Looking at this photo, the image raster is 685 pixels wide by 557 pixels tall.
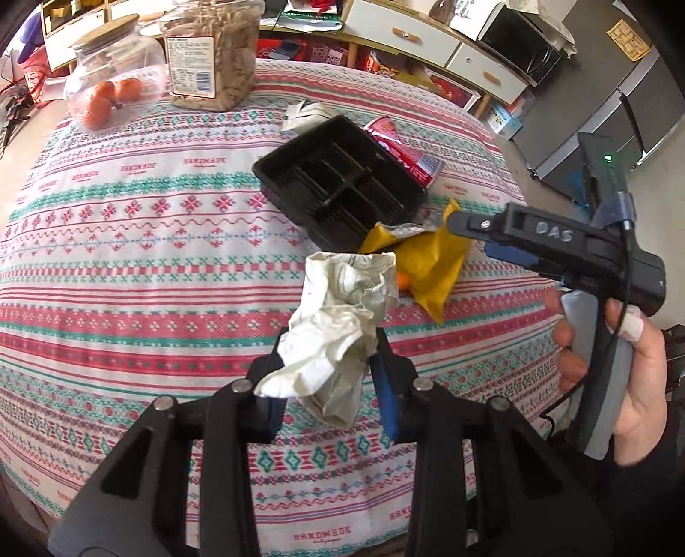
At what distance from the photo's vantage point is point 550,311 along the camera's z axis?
27.1 cm

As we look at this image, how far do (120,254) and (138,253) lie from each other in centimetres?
1.9

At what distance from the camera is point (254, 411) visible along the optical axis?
0.224ft

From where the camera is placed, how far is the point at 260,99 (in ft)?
0.83

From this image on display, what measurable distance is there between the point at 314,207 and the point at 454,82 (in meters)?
1.27

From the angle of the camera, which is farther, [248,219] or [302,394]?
[248,219]

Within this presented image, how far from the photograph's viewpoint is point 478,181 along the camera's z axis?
12.22 inches

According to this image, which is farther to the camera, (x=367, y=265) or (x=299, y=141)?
(x=299, y=141)

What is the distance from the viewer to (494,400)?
6.3 cm

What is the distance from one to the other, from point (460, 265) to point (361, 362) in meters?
0.15

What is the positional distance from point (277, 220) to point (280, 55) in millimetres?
895

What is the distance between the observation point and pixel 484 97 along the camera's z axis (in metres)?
0.98

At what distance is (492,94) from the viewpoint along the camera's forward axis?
3.021 ft

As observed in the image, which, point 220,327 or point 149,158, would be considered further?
point 149,158

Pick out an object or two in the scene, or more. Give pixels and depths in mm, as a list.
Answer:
- patterned tablecloth (128, 266): 156 mm
- crumpled white paper wad (338, 325): 87 mm
- yellow wrapper (433, 261): 188 mm
- silver wrapper (304, 115): 230 mm
- black divided plastic tray (342, 180): 204 mm
- red can (407, 158): 218 mm

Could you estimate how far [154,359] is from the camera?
0.460ft

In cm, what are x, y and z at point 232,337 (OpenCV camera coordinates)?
(-6.5, 4.4, 16.1)

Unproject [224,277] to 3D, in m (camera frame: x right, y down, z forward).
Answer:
(-0.074, 0.005, 0.174)
